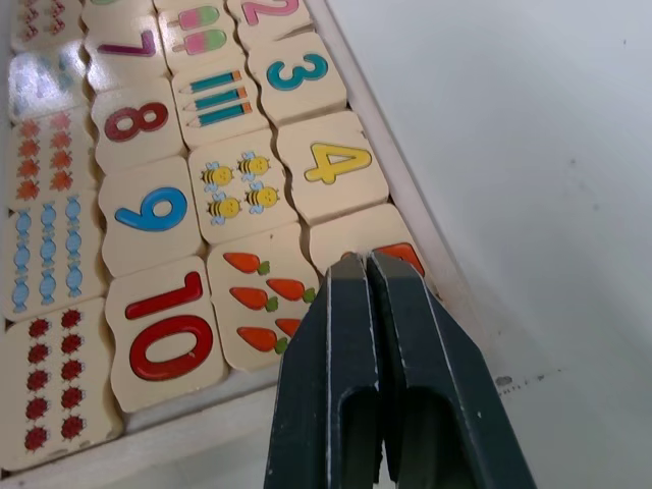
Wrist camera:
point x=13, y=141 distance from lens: 0.13 metres
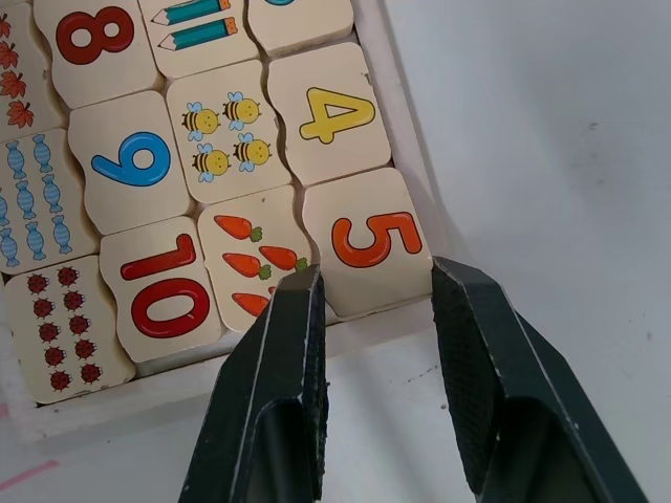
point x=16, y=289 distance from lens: 0.11 metres
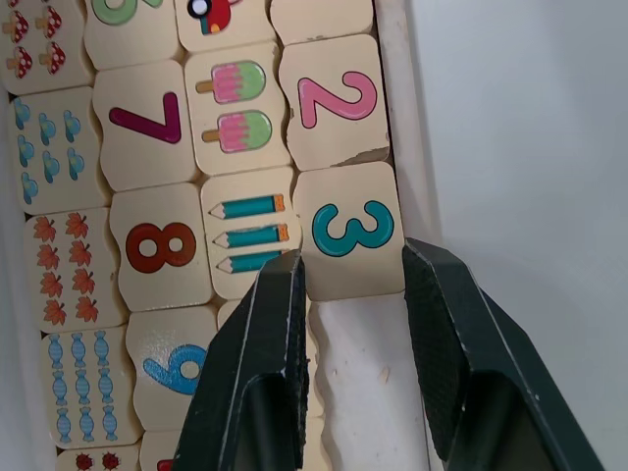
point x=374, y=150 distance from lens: 0.11 metres
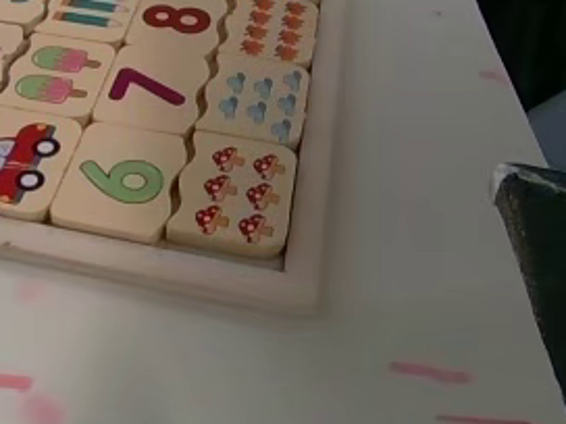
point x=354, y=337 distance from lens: 0.19 metres
